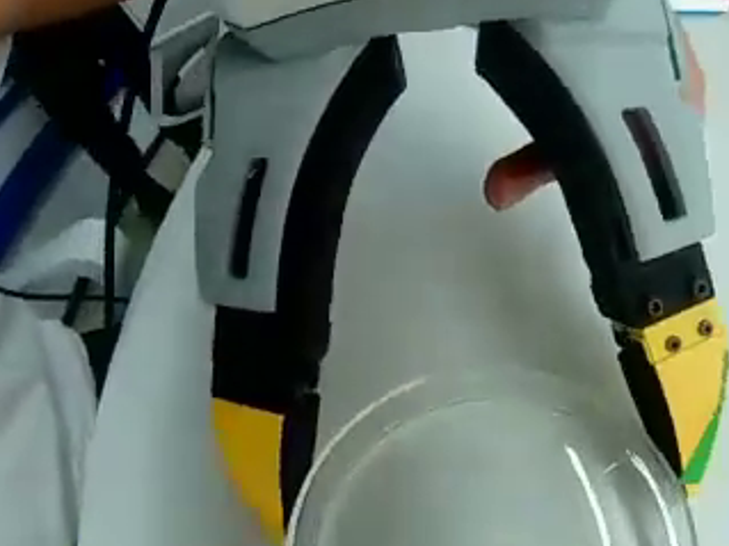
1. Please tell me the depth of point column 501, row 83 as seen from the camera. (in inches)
4.3 inches
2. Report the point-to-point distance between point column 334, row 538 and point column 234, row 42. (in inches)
5.1 inches
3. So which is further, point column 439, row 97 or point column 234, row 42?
point column 439, row 97
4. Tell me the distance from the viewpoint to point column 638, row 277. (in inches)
3.7 inches
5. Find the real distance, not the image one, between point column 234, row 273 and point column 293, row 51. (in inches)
1.9 inches
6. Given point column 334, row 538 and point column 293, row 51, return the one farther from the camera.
point column 334, row 538
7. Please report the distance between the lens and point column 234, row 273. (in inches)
4.3 inches
